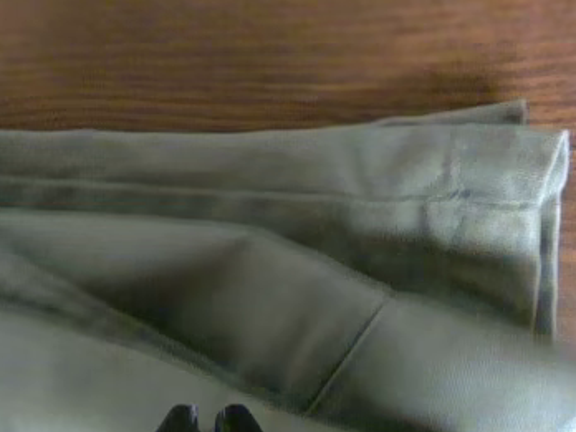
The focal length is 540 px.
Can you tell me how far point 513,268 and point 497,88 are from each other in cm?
4.2

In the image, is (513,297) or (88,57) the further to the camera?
(88,57)

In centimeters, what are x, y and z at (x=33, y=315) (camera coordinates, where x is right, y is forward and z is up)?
(-8.1, 16.0, -3.2)

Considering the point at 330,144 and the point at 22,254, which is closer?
the point at 330,144

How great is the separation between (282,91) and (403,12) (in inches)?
1.39

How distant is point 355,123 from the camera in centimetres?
14.4

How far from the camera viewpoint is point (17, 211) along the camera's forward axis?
17.1cm

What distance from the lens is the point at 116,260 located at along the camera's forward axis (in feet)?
0.521

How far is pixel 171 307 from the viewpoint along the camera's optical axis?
0.513 ft

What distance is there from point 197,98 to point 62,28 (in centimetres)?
5.7

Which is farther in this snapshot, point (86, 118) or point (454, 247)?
point (86, 118)

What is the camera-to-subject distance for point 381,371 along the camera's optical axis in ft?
0.453

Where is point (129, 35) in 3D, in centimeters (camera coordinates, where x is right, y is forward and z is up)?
(-4.9, 16.2, 5.6)

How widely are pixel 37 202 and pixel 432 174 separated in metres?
0.126

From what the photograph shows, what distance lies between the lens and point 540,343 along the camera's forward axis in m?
0.131

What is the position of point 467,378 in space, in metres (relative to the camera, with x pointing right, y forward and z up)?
(0.041, 0.132, -0.038)

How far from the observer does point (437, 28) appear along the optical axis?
0.137 m

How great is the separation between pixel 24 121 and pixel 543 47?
0.510 ft

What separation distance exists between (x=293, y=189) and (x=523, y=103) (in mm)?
57

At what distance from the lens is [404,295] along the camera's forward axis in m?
0.141

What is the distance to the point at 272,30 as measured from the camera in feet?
0.488
